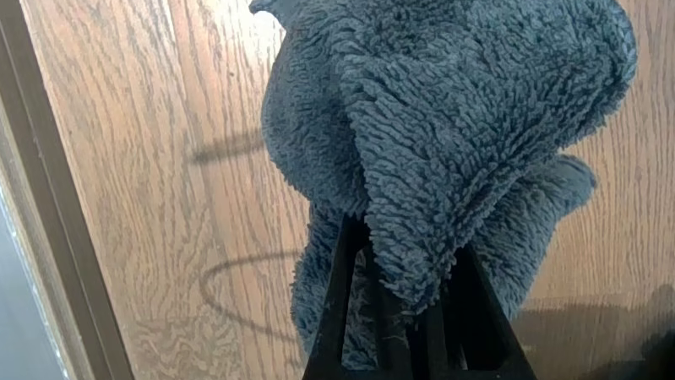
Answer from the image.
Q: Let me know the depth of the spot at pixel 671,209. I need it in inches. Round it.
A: Roughly 19 in.
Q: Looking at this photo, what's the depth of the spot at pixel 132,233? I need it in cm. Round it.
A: About 52 cm.
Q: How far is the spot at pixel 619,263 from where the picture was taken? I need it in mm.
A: I'd say 509 mm.
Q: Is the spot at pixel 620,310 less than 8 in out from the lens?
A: no
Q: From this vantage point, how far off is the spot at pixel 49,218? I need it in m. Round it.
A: It's 0.46 m away.
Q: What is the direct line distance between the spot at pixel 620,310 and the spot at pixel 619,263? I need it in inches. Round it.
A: Around 2 in.
